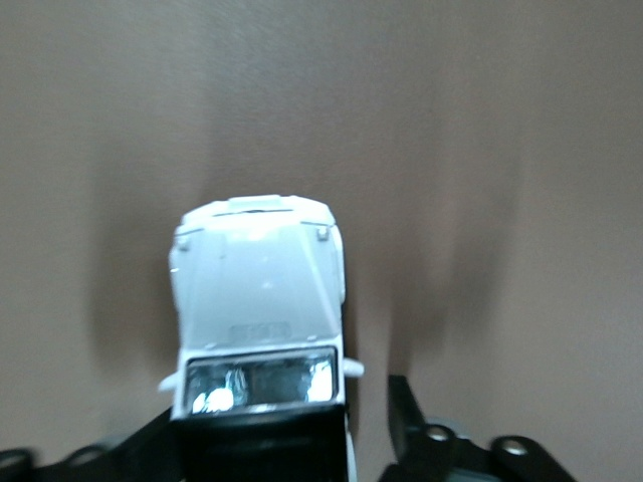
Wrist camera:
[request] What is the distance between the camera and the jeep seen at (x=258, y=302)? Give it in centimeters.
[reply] I'd estimate 11.7 cm.
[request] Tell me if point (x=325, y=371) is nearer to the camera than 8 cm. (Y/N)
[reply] N
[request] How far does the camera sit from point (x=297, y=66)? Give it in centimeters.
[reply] The camera is 13.0 cm from point (x=297, y=66).
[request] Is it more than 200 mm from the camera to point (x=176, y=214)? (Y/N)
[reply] N
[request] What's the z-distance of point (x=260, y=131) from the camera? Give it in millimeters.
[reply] The depth is 133 mm.
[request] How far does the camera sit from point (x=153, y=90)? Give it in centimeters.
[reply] Point (x=153, y=90) sits about 12.8 cm away.
